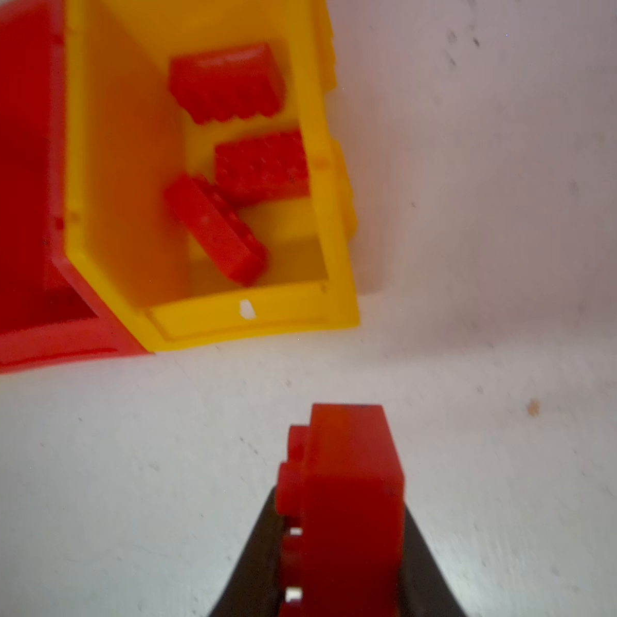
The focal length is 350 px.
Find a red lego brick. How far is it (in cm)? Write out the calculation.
Position in the image: (224, 84)
Edge pixels: (173, 95), (282, 77)
Apparent size = √((282 - 173)² + (95 - 77)²) = 110 px
Actual size ≈ 6.7 cm
Distance from the camera = focal length · actual size / apparent size = 350 · 6.7 / 110 = 21.3 cm
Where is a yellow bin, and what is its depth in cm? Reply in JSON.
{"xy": [135, 140], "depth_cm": 19.6}
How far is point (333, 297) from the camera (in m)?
0.160
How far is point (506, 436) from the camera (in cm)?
17.9
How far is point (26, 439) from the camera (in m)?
0.248
